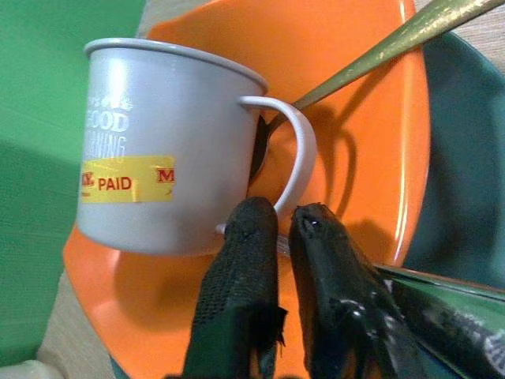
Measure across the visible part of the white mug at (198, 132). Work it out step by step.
True size ≈ 7.4 cm
Edges: (193, 253), (202, 52)
Size in pixels = sqrt((202 - 193)^2 + (253 - 52)^2) = 201 px
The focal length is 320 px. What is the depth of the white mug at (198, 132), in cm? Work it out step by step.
Depth = focal length * true size / size in pixels = 320 * 7.4 / 201 = 11.8 cm
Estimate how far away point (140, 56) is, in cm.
11.1
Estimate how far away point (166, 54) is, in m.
0.110
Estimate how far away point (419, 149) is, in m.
0.093
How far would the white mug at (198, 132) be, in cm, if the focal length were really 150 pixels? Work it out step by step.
Depth = focal length * true size / size in pixels = 150 * 7.4 / 201 = 5.5 cm
